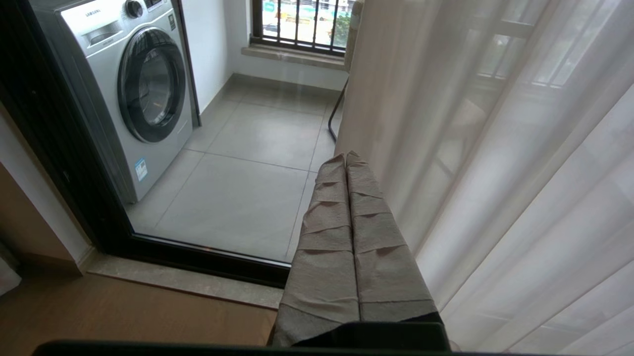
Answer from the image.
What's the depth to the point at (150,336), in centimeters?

It's about 103.0 cm away.

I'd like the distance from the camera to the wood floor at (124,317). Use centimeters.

About 108.2 cm from the camera.

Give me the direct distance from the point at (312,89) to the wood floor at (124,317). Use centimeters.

Approximately 165.7 cm.

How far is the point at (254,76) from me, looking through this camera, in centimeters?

It's about 220.8 cm away.

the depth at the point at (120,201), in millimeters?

It's roughly 1126 mm from the lens.

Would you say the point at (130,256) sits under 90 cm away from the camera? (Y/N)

N.

